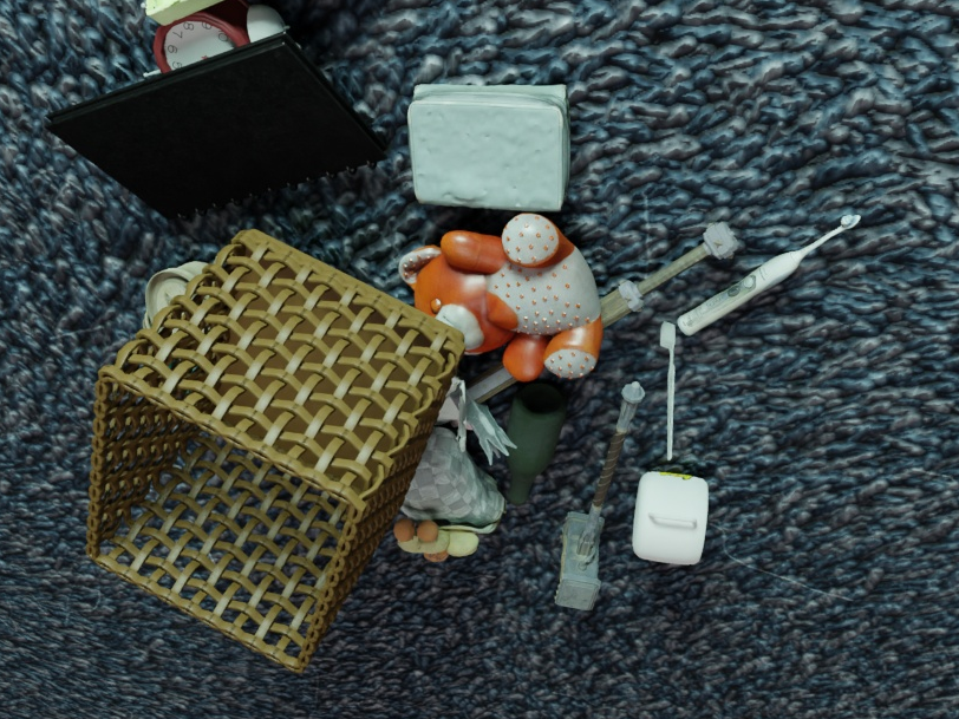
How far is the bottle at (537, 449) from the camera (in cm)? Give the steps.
Edges: (548, 380), (509, 502)
Actual size across the line of sight ≈ 13.4 cm
Size in pixels = sqrt((548 - 509)^2 + (502 - 380)^2) = 128 px
Focal length ≈ 1080 px
Depth = focal length * actual size / size in pixels = 1080 * 13.4 / 128 = 113.1 cm
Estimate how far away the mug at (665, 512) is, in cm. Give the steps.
Edges: (671, 472), (671, 564)
Actual size across the line of sight ≈ 9.7 cm
Size in pixels = 564 - 472 = 92 px
Depth = focal length * actual size / size in pixels = 1080 * 9.7 / 92 = 113.9 cm
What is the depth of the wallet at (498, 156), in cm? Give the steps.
Edges: (409, 148), (569, 148)
Actual size across the line of sight ≈ 13.0 cm
Size in pixels = 569 - 409 = 160 px
Depth = focal length * actual size / size in pixels = 1080 * 13.0 / 160 = 87.8 cm
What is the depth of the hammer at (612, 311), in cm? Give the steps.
Edges: (441, 409), (735, 236)
Actual size across the line of sight ≈ 31.4 cm
Size in pixels = sqrt((735 - 441)^2 + (409 - 236)^2) = 341 px
Depth = focal length * actual size / size in pixels = 1080 * 31.4 / 341 = 99.4 cm
